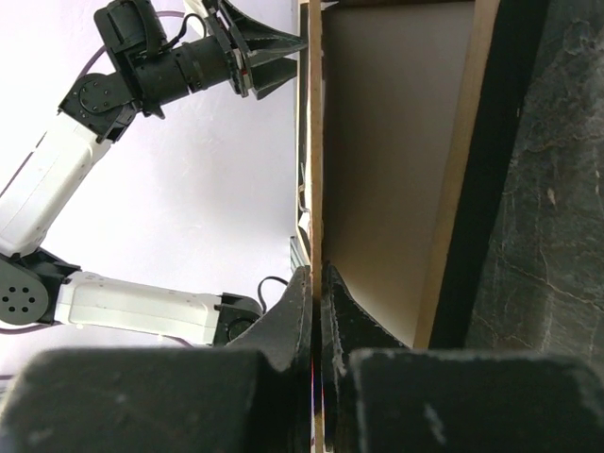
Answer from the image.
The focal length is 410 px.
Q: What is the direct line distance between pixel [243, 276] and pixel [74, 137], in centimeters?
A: About 47.4 cm.
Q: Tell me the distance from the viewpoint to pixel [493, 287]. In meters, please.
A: About 0.180 m.
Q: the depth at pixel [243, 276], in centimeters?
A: About 88.9 cm.
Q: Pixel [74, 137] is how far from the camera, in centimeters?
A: About 48.9 cm.
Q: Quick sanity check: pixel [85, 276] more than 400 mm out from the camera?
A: Yes.
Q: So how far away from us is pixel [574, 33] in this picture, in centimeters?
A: About 12.9 cm.
